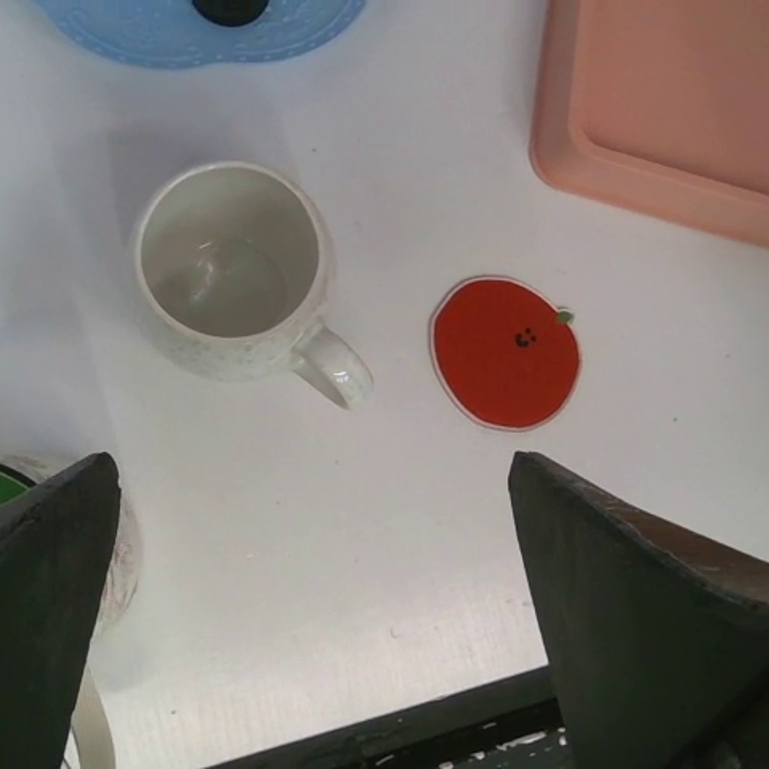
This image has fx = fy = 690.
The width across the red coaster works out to 88 millimetres.
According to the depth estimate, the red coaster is 382 millimetres from the camera.
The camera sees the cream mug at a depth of 342 millimetres.
